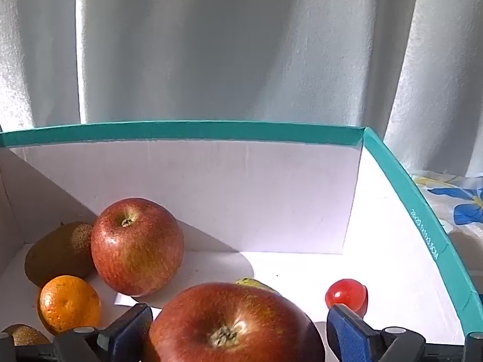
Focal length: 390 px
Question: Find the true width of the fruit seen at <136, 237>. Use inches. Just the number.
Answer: 2.4

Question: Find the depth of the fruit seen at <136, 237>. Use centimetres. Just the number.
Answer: 23.7

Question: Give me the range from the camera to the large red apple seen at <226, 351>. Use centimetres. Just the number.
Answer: 9.3

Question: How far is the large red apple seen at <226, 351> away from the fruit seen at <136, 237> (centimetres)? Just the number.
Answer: 15.8

